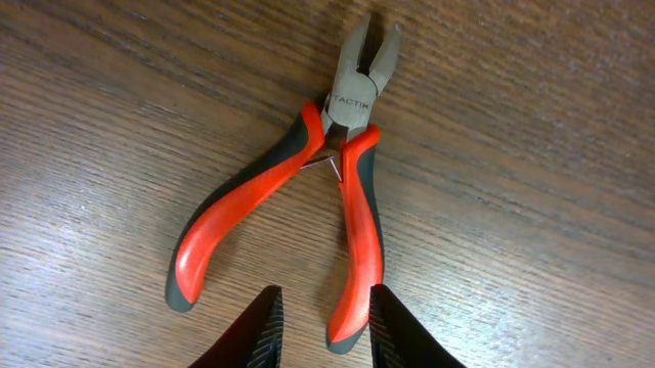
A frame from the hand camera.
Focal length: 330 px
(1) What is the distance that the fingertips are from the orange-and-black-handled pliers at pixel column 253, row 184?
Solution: 4 centimetres.
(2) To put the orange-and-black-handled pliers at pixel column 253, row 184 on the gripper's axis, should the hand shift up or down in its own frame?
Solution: Up.
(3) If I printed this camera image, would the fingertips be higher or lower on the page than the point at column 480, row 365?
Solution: Higher.
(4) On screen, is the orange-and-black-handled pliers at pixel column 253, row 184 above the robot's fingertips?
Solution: Yes.
